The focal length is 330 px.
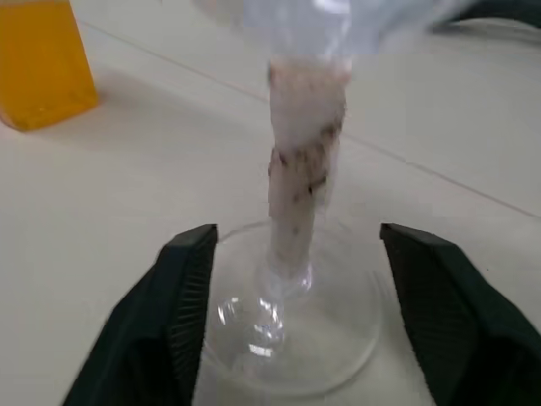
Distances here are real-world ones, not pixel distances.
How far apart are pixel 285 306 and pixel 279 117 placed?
0.225ft

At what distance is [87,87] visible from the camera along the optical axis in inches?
8.33

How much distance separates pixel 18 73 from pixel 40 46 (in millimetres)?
19

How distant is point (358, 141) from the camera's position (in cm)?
19.7

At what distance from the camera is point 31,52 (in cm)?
18.0

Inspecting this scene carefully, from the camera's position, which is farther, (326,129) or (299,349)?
(299,349)

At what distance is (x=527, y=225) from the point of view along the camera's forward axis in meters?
0.154

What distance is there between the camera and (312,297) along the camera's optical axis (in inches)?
4.64

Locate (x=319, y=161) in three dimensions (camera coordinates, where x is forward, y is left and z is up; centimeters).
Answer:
(7.8, -1.3, 1.0)

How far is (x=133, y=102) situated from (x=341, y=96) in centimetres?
19.3

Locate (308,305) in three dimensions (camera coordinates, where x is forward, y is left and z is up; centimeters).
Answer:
(11.6, -1.4, -3.5)

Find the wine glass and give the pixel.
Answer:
(301, 211)

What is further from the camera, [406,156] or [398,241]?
[406,156]

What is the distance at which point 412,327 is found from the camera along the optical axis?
0.084 m

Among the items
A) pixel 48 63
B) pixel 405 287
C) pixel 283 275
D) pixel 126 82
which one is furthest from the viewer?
pixel 126 82

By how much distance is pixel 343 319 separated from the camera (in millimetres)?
113

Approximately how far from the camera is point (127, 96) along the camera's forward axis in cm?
23.1

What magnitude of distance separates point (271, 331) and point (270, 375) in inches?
0.52
